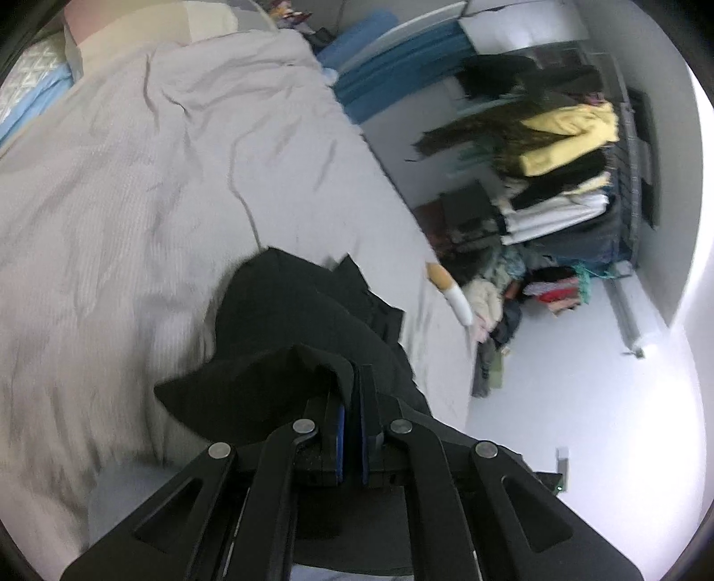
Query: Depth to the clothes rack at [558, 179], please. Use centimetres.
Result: about 100.7 centimetres
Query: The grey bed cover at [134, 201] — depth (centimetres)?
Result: about 24.8 centimetres
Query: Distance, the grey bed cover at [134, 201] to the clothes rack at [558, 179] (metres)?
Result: about 1.608 metres
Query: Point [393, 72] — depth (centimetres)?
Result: about 149.7 centimetres
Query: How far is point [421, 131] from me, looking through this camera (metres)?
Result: about 1.947 metres
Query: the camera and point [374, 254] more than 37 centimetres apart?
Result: yes
